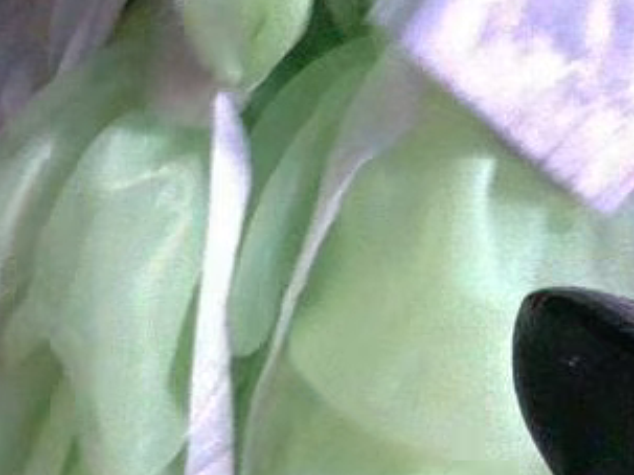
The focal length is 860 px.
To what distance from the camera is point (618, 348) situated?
87 millimetres

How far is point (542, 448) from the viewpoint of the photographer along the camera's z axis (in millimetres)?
104

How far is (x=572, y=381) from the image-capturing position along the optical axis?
97mm

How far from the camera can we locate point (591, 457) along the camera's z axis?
9.3 centimetres

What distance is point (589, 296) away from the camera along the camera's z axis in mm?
99
